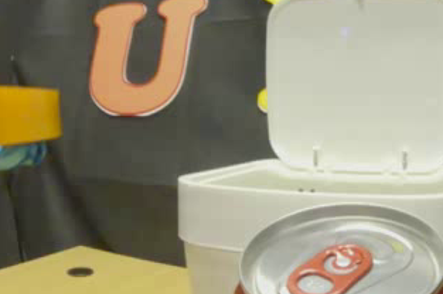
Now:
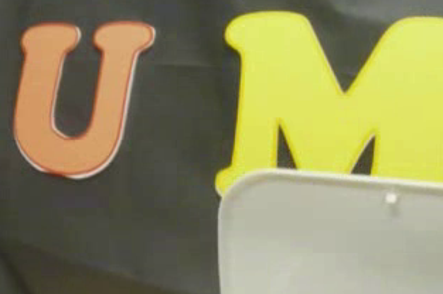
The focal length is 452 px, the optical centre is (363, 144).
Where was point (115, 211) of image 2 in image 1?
[178, 136]
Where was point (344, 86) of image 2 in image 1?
hidden
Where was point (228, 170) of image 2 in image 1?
[265, 91]
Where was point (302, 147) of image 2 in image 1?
hidden
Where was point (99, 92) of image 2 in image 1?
[164, 48]
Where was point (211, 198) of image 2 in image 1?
[257, 113]
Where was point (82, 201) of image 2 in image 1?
[149, 135]
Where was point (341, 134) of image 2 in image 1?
hidden
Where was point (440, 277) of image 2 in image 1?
[391, 43]
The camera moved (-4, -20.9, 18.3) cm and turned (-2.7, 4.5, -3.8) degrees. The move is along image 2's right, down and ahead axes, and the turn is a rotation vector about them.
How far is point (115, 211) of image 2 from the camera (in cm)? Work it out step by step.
In image 1: (178, 136)
Lens distortion: too large to triangulate
Depth by eye: about 63.9 cm
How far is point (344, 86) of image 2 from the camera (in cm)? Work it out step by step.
In image 1: hidden, so can't triangulate
Depth by eye: about 59.3 cm
